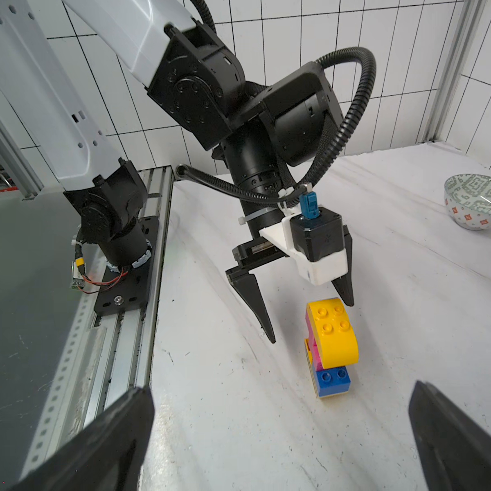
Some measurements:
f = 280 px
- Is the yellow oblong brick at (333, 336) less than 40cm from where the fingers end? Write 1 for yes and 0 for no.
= 1
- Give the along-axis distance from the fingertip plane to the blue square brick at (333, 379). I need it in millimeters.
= 129
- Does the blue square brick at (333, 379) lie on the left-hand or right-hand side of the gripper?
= right
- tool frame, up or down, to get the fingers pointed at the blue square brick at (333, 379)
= down
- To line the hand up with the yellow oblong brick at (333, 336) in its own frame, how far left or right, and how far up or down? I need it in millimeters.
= right 48, down 93
